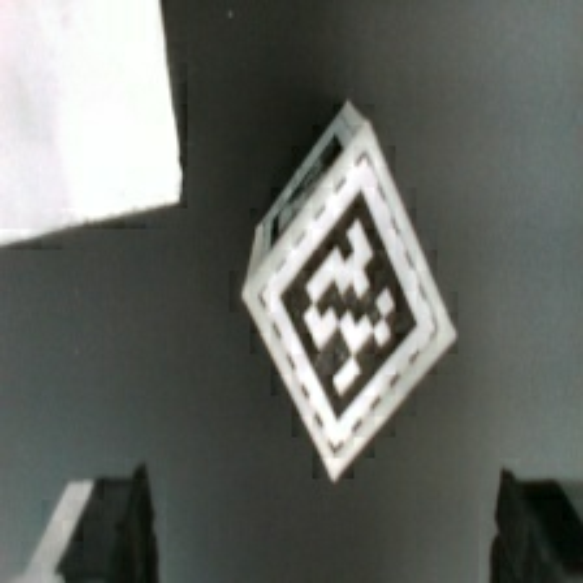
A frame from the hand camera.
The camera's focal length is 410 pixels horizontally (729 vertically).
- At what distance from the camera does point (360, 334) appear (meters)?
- 0.083 meters
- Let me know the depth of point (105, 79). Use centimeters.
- 10.3 centimeters
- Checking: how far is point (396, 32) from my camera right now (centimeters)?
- 10.2 centimeters
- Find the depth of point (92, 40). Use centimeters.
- 10.1 centimeters
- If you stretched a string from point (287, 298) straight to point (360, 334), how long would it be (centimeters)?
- 1.5 centimeters
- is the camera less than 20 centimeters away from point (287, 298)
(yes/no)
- Yes
